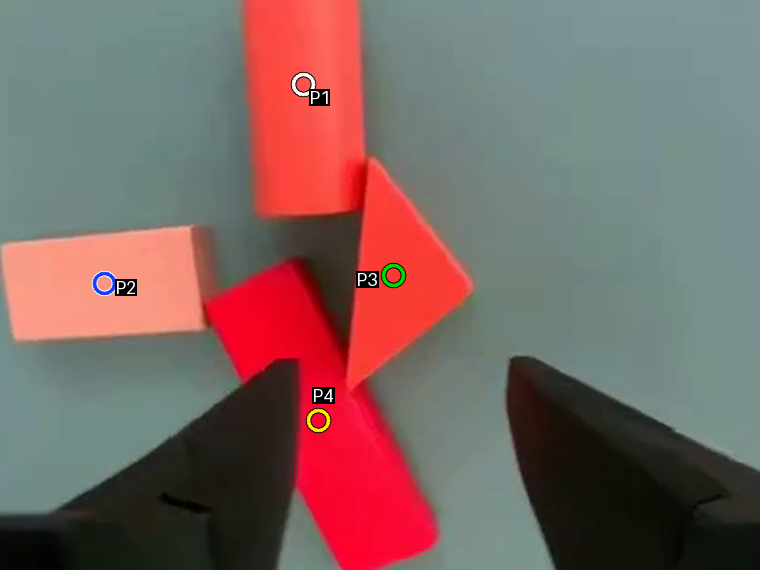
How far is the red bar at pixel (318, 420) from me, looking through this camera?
17.3 cm
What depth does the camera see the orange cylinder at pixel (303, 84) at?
15.2 cm
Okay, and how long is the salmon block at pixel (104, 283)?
6.4 cm
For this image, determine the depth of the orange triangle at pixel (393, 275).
15.3 cm
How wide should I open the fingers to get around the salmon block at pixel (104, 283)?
3.1 cm
